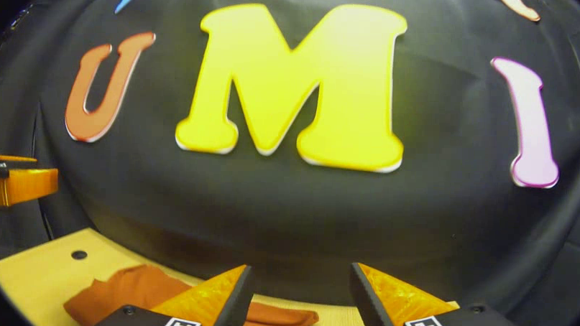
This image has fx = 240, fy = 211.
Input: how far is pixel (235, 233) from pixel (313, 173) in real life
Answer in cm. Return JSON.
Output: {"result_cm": 17.2}
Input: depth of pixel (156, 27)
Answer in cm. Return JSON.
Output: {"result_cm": 35.8}
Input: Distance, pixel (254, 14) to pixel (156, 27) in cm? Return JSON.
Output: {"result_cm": 24.0}
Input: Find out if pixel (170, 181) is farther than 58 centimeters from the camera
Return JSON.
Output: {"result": false}
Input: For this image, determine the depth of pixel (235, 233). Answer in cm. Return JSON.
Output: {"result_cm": 35.2}
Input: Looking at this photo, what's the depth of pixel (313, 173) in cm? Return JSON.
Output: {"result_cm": 31.3}
